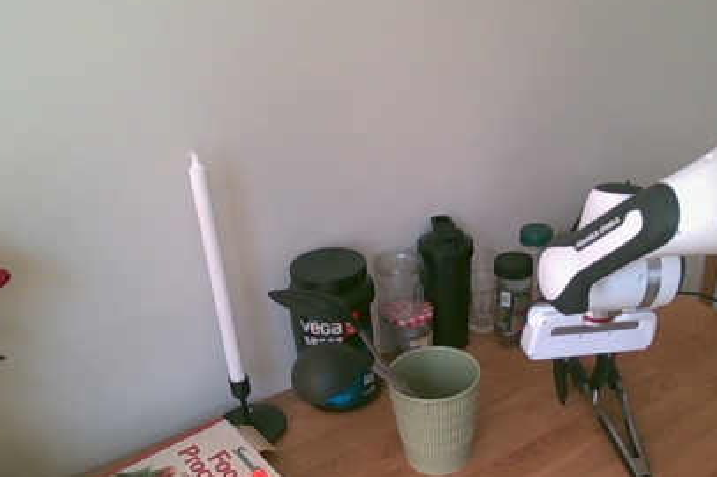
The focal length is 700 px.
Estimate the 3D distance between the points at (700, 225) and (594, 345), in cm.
38.6
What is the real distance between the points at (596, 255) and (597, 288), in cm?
6.3
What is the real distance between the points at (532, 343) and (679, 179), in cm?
37.4
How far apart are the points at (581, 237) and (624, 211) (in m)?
0.08
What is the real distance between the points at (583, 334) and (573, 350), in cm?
2.8
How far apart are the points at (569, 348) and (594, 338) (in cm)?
3.9
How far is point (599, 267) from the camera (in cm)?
74.4
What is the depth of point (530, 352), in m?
0.99
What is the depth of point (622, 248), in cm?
70.6
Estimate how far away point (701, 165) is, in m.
0.64
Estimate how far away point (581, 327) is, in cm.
98.8
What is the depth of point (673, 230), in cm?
65.7
